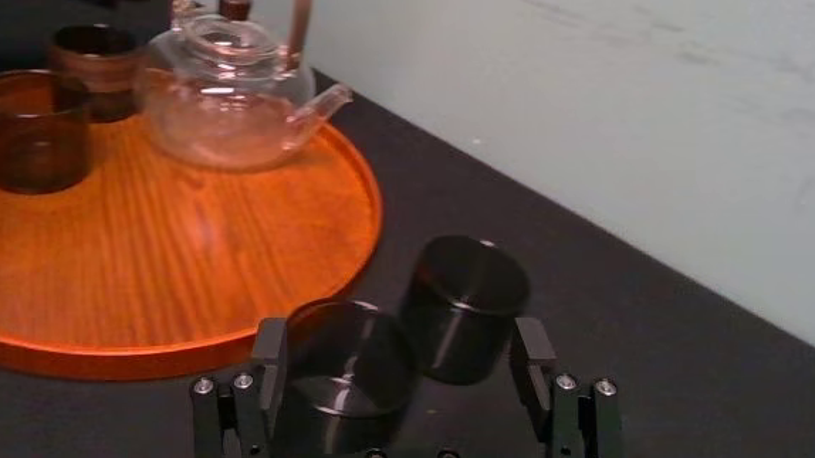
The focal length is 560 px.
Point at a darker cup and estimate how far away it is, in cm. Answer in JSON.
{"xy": [467, 292], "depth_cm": 35.7}
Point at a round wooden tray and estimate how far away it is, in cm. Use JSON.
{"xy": [145, 271], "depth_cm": 32.8}
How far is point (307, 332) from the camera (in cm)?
27.4
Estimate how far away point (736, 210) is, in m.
0.45
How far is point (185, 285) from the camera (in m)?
0.33
